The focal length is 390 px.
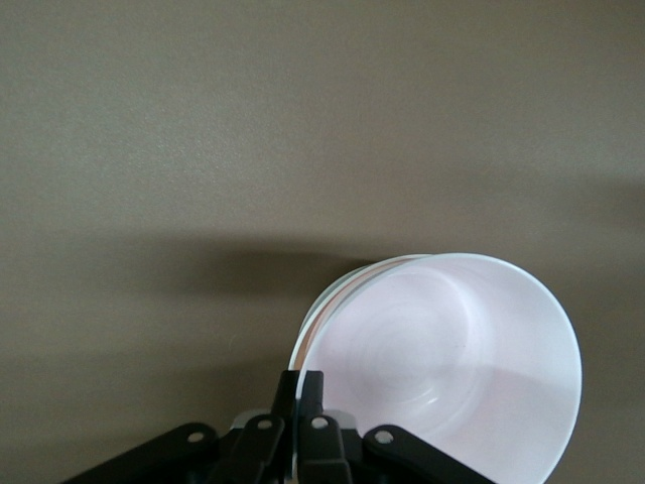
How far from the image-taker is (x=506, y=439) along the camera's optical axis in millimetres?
174

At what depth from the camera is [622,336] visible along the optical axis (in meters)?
0.266

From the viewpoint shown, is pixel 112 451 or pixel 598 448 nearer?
pixel 112 451

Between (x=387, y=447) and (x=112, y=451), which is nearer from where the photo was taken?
(x=387, y=447)

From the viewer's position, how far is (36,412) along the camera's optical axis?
190 mm

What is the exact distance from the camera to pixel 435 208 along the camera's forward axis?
22.1 centimetres

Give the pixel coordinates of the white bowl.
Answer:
(312, 315)

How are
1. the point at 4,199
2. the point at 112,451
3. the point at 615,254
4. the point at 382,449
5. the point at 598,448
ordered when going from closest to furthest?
the point at 382,449
the point at 4,199
the point at 112,451
the point at 615,254
the point at 598,448

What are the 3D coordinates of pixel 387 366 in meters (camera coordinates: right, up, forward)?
(0.031, -0.061, 0.197)

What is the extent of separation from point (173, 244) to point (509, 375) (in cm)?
17.3

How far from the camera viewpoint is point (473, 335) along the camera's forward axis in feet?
0.643

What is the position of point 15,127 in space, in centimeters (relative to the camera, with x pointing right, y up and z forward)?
(-13.7, 5.2, 17.1)

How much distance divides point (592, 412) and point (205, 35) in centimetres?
33.5

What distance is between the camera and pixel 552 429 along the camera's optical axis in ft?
0.534

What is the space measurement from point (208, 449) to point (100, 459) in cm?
13.6

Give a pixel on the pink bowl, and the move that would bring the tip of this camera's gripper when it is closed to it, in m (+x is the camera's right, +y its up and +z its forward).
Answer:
(444, 364), offset (0.072, 0.002, 0.036)

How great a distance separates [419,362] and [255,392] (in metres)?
0.090

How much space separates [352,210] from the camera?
21.0 centimetres

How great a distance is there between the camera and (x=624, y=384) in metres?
0.273
